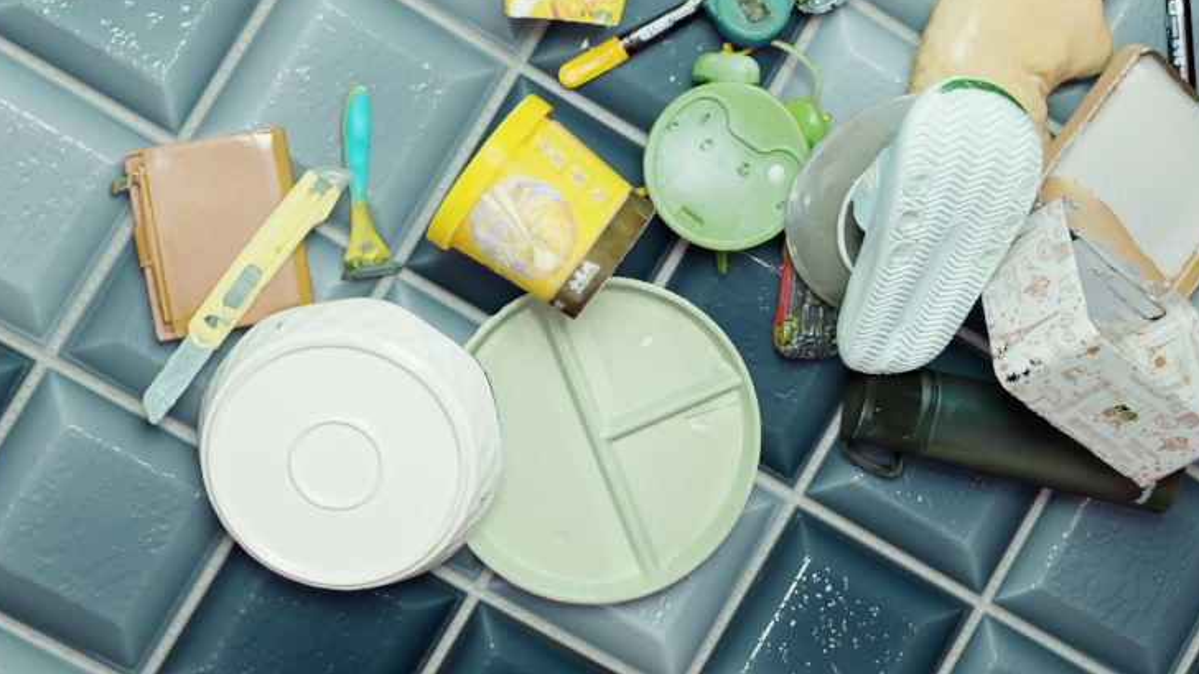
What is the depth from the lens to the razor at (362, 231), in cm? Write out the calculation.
Opposite edges: (363, 86), (362, 279)
Physical span parallel to the image plane ≈ 13.2 cm
Span in pixels = √((363 − 362)² + (279 − 86)²) = 193 px
Focal length ≈ 1510 px
Depth = focal length × physical span / span in pixels = 1510 × 13.2 / 193 = 103.3 cm
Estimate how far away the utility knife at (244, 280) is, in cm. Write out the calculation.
Opposite edges: (341, 169), (143, 411)
Physical span parallel to the image plane ≈ 20.8 cm
Span in pixels = √((341 − 143)² + (411 − 169)²) = 313 px
Depth = focal length × physical span / span in pixels = 1510 × 20.8 / 313 = 100.3 cm
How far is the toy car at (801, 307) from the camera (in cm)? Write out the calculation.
Opposite edges: (789, 253), (784, 358)
Physical span parallel to the image plane ≈ 7.5 cm
Span in pixels = √((789 − 784)² + (358 − 253)²) = 105 px
Depth = focal length × physical span / span in pixels = 1510 × 7.5 / 105 = 107.9 cm
